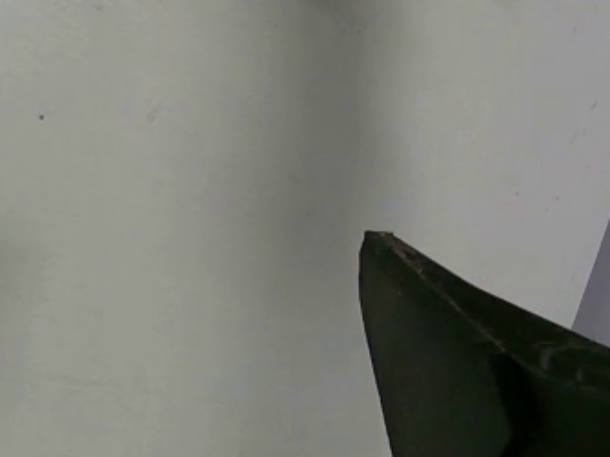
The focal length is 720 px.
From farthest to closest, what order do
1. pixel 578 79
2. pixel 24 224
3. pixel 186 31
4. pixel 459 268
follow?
pixel 578 79, pixel 459 268, pixel 186 31, pixel 24 224

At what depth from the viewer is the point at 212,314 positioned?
338mm

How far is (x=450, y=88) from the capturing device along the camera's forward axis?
0.46 meters

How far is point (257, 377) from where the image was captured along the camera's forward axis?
381mm

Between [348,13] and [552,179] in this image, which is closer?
[348,13]

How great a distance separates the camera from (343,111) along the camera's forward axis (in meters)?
0.37

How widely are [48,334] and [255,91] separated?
13.7 cm

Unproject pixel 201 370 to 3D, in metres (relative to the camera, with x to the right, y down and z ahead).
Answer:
(-0.050, 0.067, 0.343)

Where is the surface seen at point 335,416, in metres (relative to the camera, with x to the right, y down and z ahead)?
(0.017, 0.114, 0.457)

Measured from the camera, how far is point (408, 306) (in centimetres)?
12.1

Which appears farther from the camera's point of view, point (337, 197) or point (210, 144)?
point (337, 197)

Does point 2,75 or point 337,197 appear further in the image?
point 337,197

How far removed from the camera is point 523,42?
52.3 cm

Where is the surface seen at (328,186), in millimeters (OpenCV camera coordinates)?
(12, -22, 383)

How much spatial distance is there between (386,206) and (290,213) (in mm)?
92

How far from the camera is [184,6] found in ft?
0.89

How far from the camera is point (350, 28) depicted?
360 millimetres

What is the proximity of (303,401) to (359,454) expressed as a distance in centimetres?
9.8

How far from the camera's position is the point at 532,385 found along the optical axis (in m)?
0.08

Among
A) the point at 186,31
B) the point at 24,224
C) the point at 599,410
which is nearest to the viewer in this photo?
the point at 599,410

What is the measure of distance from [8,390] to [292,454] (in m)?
0.21

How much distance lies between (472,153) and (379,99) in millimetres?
132

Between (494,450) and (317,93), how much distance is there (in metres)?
0.28
